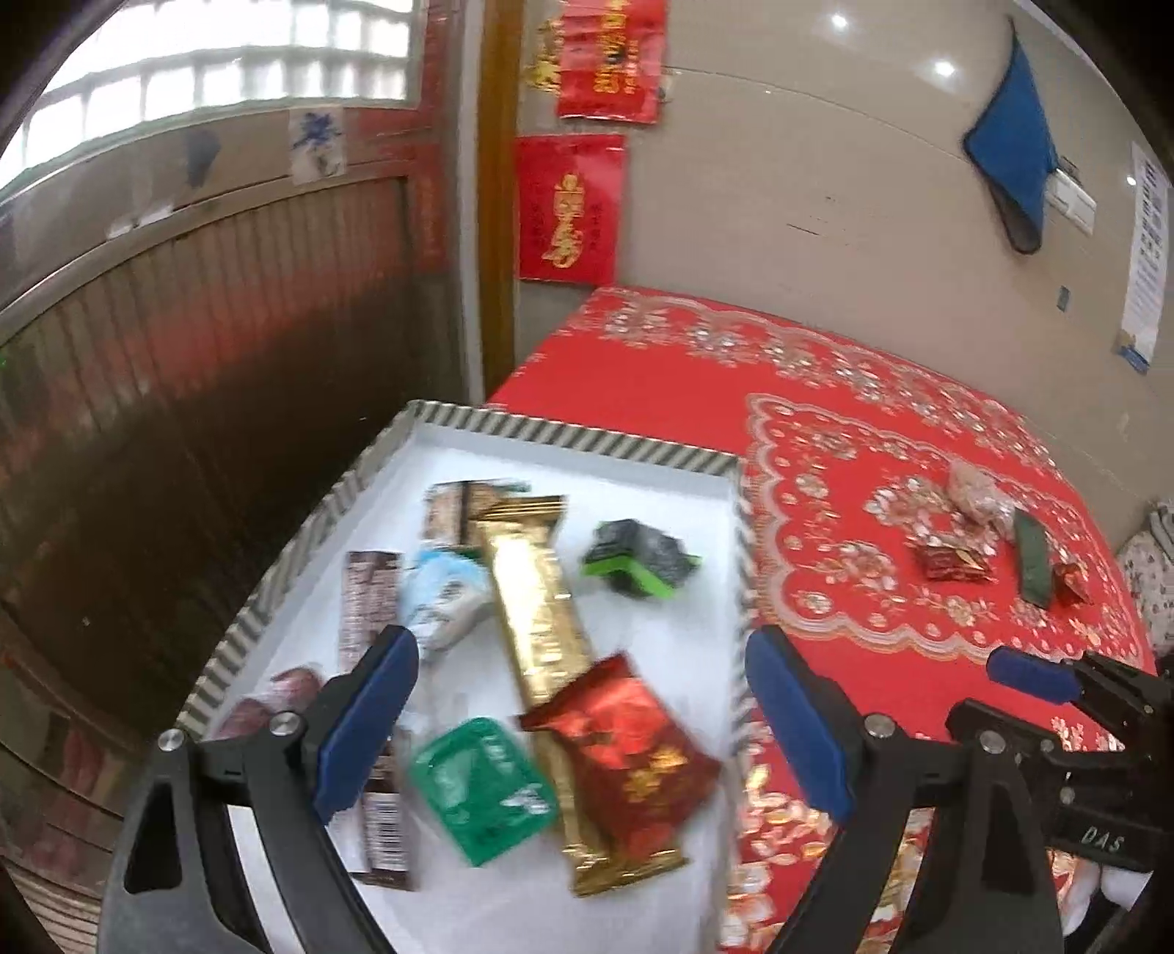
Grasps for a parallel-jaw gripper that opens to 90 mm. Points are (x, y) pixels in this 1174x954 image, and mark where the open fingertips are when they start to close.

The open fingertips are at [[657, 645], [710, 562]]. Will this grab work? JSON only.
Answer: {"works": false, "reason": "slips"}

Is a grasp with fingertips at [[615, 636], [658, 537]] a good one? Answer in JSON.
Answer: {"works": true}

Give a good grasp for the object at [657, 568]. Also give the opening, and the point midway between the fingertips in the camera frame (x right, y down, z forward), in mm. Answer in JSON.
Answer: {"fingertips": [[606, 635], [680, 536]], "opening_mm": 79, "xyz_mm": [35, 39, 228]}

